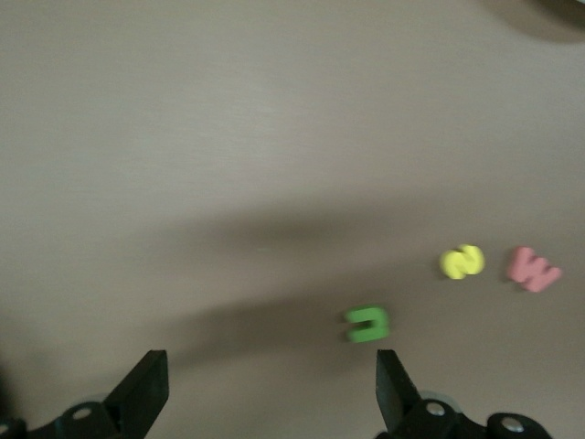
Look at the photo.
For this image, determine the depth of the spot at pixel (x=494, y=16). Round it. Don't use digits. -> Twenty-three centimetres.
Would the spot at pixel (x=382, y=231) be more than 60 centimetres from the camera in this shot? -> Nope.
Please compute the straight-line distance between the spot at pixel (x=382, y=231) and the spot at pixel (x=441, y=37). Round it. Don't use digits. -> Thirteen centimetres.
So how far away from us is the spot at pixel (x=377, y=131) in this picture? Round it. Don't use digits. -> Twenty-three centimetres.
